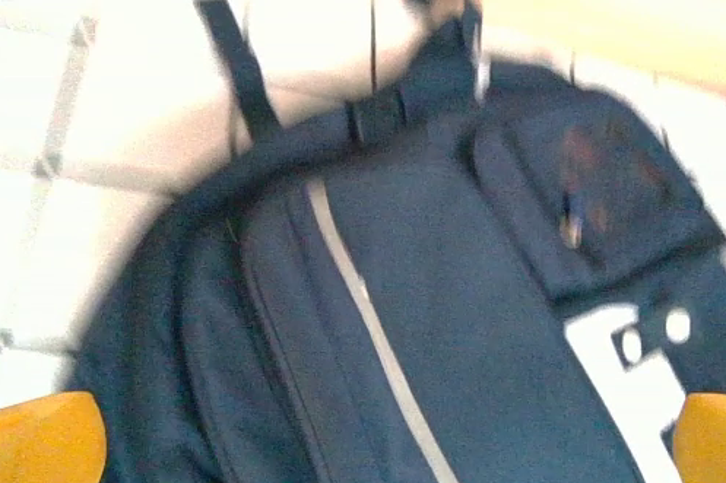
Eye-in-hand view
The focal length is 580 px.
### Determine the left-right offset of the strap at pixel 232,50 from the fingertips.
Left by 0.106 m

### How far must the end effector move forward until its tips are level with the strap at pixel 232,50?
0.344 m

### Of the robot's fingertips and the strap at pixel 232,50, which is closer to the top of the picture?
The strap at pixel 232,50

